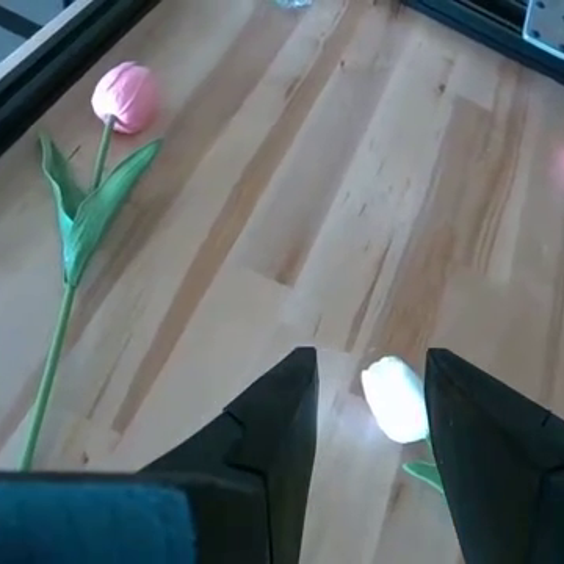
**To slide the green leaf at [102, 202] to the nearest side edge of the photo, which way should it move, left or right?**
Left.

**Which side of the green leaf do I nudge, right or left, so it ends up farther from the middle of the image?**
Right.

